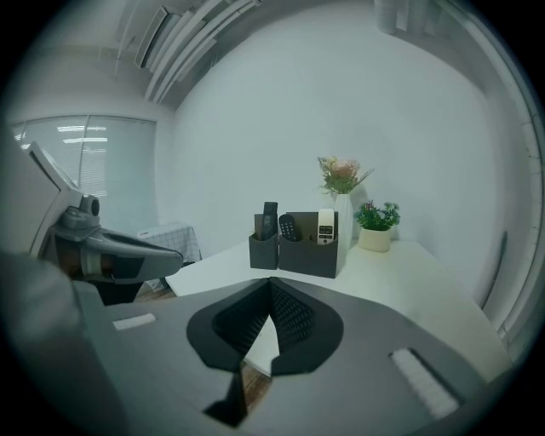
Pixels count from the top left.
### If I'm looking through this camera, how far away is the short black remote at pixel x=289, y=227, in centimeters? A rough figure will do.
35 cm.

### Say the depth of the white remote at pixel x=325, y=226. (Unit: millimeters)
Around 323 mm.

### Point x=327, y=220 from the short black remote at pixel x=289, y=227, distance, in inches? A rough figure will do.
Looks like 4 in.

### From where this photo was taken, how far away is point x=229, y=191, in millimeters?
Its depth is about 967 mm.

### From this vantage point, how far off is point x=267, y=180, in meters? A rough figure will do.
That's 0.77 m.

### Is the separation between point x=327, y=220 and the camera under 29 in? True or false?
true

